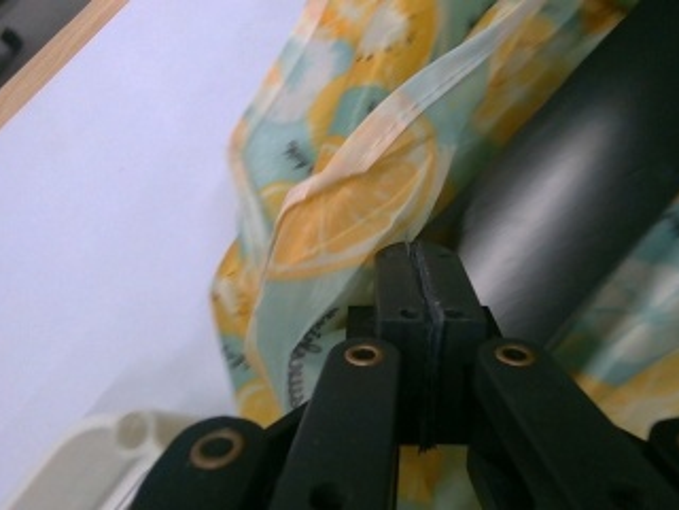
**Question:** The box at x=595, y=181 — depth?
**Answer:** 12.8 centimeters.

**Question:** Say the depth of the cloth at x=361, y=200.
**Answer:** Estimated at 10.9 centimeters.

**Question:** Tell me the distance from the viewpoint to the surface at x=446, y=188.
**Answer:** Depth: 13.8 centimeters.

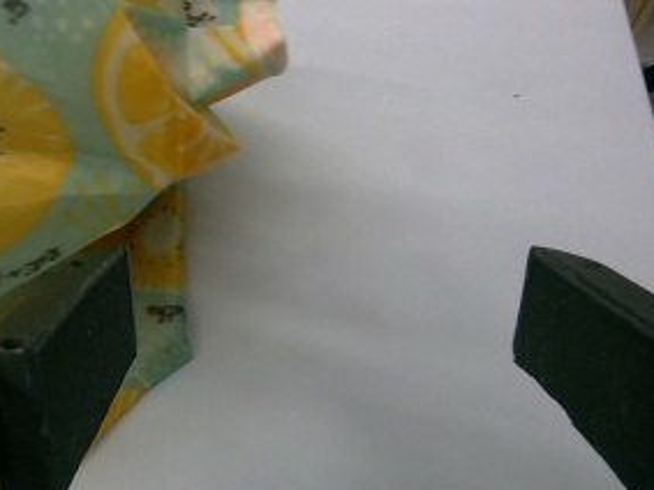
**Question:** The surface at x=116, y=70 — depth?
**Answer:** 11.5 centimeters.

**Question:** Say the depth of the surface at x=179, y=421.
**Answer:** Estimated at 14.3 centimeters.

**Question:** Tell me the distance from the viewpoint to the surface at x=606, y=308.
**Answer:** Depth: 8.1 centimeters.

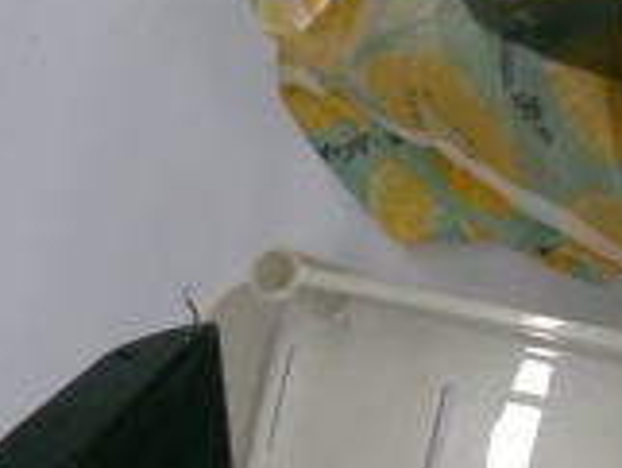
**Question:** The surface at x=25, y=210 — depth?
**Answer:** 34.4 centimeters.

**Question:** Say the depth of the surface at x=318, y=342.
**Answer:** Estimated at 28.2 centimeters.

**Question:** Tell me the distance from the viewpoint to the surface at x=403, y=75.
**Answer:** Depth: 20.2 centimeters.

